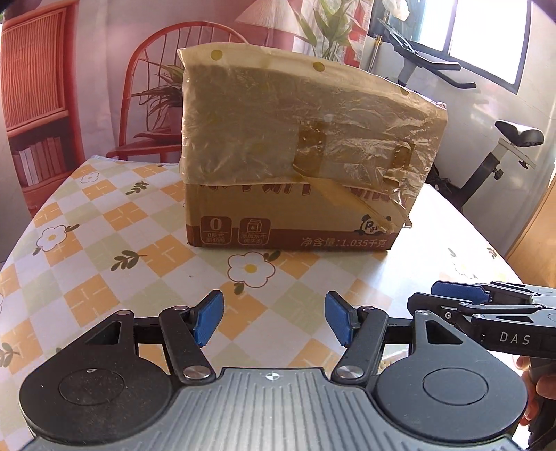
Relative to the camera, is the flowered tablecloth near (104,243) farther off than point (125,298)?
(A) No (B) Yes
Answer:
(B) Yes
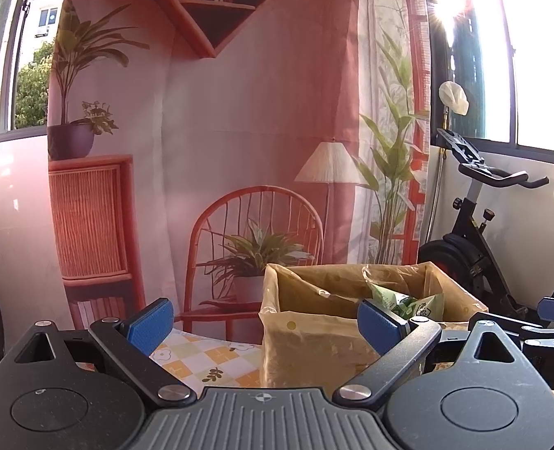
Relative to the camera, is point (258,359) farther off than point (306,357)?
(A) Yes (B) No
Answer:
(A) Yes
